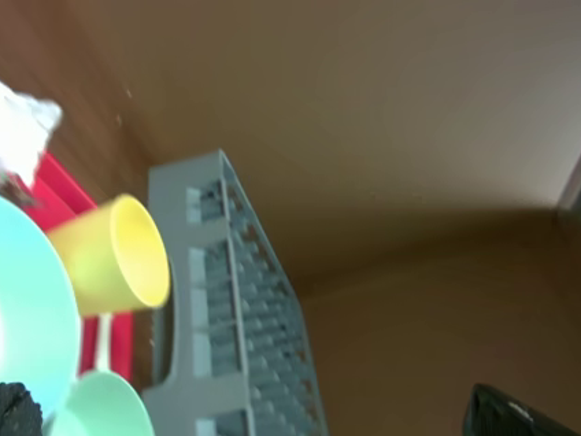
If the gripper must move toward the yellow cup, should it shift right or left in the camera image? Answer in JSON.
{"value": "left"}

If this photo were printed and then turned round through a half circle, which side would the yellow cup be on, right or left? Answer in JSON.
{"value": "right"}

